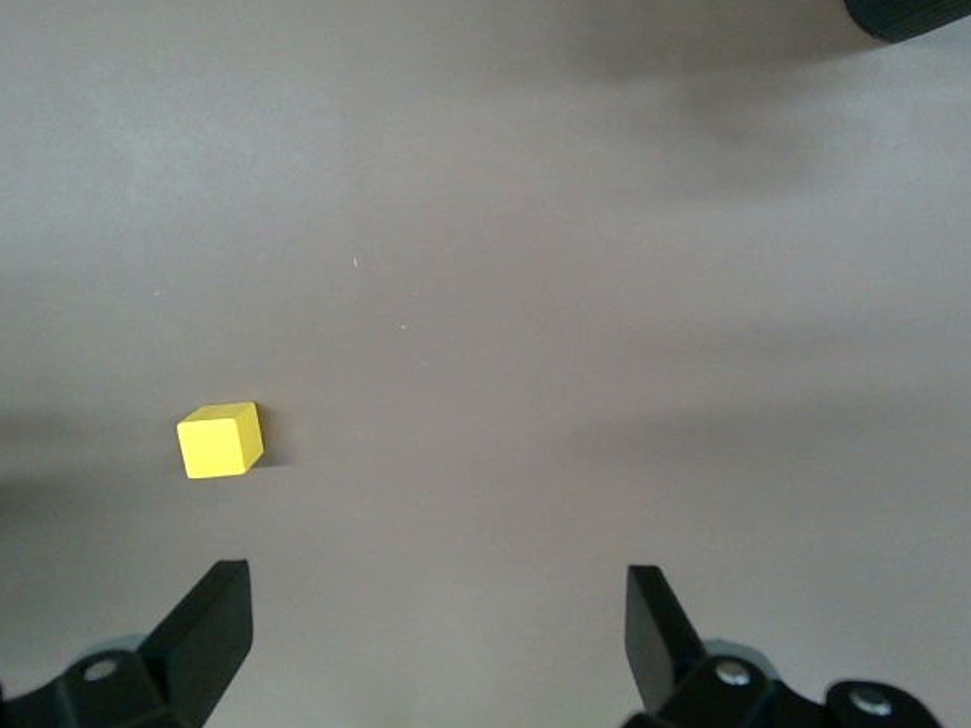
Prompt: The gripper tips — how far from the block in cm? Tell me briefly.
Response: That's about 40.8 centimeters.

